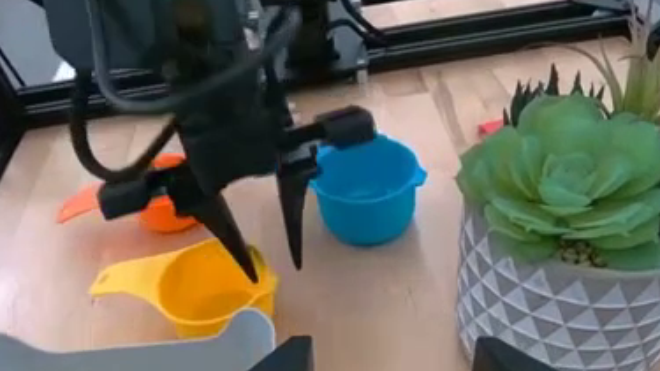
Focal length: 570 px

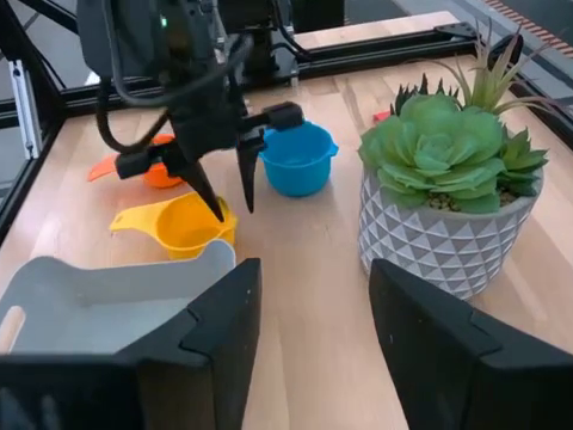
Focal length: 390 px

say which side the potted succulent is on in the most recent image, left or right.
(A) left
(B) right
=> B
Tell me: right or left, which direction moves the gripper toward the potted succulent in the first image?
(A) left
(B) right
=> B
